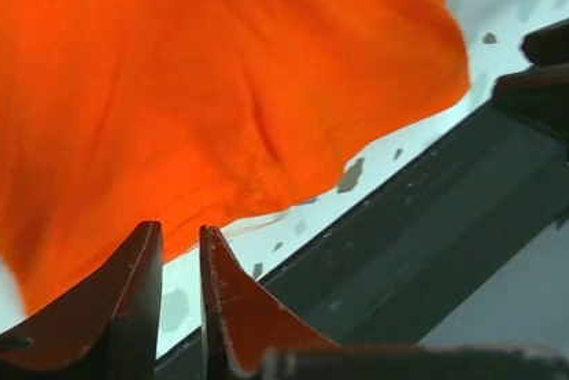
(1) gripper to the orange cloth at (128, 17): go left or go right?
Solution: left
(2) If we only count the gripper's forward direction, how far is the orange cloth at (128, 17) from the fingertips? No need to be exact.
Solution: 7 cm
